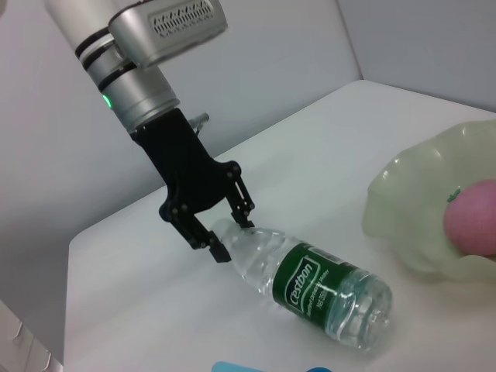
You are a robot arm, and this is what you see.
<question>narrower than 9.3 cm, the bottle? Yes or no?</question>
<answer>Yes</answer>
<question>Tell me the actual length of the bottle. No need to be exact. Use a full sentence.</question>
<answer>Taking its longest dimension, the bottle measures about 18 cm.</answer>
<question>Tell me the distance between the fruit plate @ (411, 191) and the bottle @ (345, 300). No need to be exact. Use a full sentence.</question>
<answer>The actual distance between the fruit plate @ (411, 191) and the bottle @ (345, 300) is close to 17 cm.</answer>
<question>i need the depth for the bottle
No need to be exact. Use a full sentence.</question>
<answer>The estimated depth of the bottle from the camera is 37 cm.</answer>
